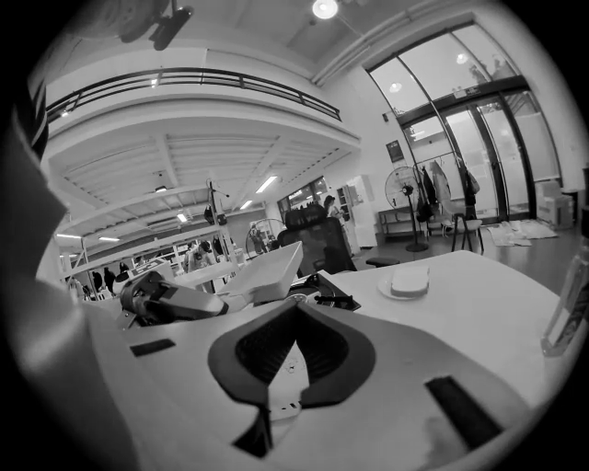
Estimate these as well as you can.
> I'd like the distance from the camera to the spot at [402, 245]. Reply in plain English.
Estimated at 7.7 feet.
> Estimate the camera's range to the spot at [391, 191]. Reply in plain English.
Roughly 8.9 feet from the viewpoint.
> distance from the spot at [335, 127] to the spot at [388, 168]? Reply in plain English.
About 5.0 feet.
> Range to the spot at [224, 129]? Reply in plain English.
Somewhere near 4.8 feet.
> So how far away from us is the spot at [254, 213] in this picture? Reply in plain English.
16.6 feet or so.
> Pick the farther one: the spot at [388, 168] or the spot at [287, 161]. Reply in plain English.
The spot at [287, 161] lies farther out.
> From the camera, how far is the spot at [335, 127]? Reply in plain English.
Somewhere near 7.8 feet.
